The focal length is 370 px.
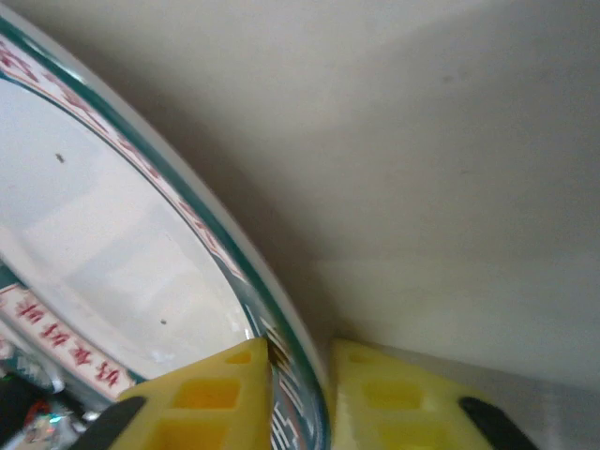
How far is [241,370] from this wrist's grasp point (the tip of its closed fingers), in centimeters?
2.5

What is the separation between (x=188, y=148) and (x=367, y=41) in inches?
1.63

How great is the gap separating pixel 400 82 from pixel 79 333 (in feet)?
0.593

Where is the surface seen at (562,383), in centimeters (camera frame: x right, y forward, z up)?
(4.6, 6.3, -2.8)

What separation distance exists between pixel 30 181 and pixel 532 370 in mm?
136

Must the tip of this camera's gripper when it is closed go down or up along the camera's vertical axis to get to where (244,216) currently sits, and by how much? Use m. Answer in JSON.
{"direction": "up", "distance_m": 0.035}

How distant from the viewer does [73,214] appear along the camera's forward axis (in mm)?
109

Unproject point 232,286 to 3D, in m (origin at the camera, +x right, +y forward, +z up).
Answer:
(-0.015, 0.084, -0.014)

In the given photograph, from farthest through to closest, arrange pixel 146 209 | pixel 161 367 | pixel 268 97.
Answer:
pixel 161 367, pixel 146 209, pixel 268 97

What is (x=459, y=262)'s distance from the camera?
0.059m

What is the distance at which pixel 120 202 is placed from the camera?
0.092m

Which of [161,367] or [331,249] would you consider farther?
[161,367]

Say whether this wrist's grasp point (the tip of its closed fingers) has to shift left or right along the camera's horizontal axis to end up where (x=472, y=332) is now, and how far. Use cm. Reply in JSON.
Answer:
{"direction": "right", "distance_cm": 3.0}

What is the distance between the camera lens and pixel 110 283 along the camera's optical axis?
5.00 inches

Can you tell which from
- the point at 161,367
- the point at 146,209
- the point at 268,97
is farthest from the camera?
the point at 161,367

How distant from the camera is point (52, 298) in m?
0.163

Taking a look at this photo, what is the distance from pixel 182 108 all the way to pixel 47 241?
0.320 ft

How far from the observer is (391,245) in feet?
0.208

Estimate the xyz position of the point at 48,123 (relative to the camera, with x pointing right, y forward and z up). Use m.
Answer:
(-0.059, 0.086, 0.024)

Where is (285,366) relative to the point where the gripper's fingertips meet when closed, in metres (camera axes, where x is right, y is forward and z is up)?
(-0.004, -0.017, 0.004)

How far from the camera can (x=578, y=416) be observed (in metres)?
0.066

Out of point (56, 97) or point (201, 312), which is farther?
point (201, 312)

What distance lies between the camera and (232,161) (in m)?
0.070

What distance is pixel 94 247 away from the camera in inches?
4.54

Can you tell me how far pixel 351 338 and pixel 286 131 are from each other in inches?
1.97

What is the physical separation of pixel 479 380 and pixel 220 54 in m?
0.076
